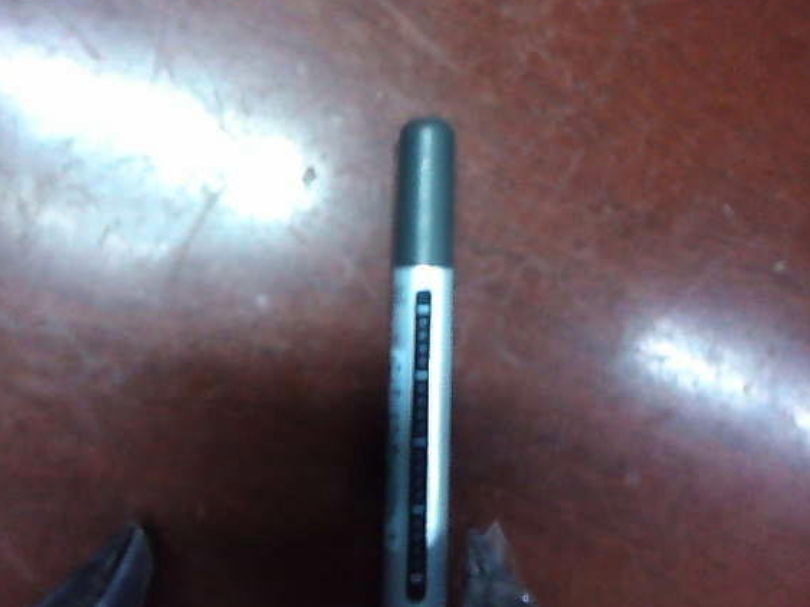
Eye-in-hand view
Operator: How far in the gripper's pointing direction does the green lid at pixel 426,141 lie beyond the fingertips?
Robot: 37mm or so.
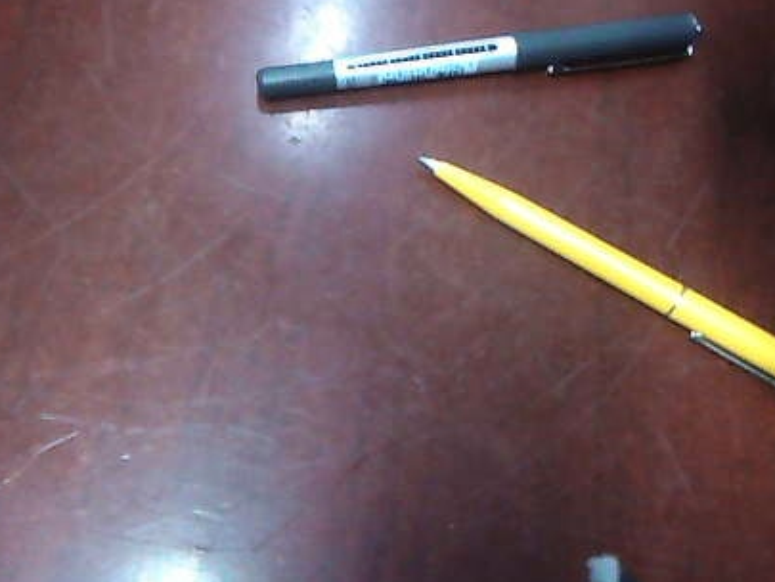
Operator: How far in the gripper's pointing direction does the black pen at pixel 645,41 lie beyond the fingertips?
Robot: 193mm or so.
